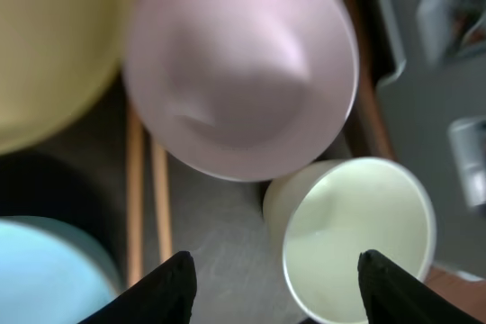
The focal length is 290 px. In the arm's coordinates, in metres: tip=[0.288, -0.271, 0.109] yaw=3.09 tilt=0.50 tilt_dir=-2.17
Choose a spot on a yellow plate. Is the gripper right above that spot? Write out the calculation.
Yellow plate: at (53, 39)
Going straight down, the gripper lands at: (228, 204)
Gap right in the picture ~ -0.104 m
Gap up in the picture ~ 0.103 m
Picture right, in the arm's axes = (cos(yaw), sin(yaw)) = (cos(3.09), sin(3.09)) = (-0.999, 0.052)
Picture up, in the arm's axes = (-sin(yaw), cos(yaw)) = (-0.052, -0.999)
Move = gap right * picture right + gap up * picture up = -0.104 * (-0.999, 0.052) + 0.103 * (-0.052, -0.999) = (0.099, -0.108) m
Goal = tip + move = (0.288, -0.271) + (0.099, -0.108) = (0.387, -0.379) m
Distance to move = sqrt(0.099**2 + (-0.108)**2) = 0.147 m
Lined up (within 0.02 m)? 0.147 >= 0.02, so no
